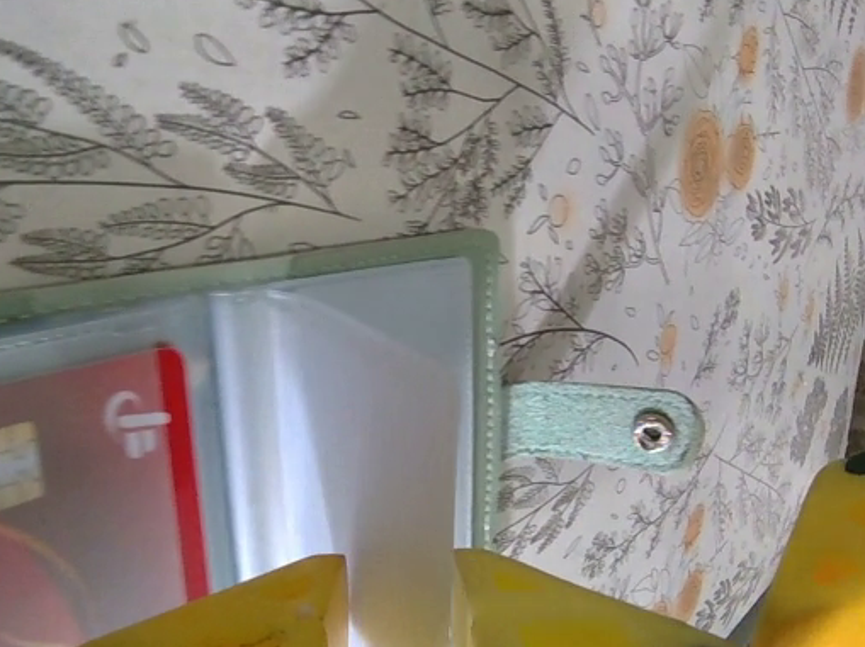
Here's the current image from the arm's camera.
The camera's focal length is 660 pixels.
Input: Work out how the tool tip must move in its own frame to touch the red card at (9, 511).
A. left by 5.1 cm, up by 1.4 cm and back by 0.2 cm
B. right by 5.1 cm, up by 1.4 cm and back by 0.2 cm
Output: A
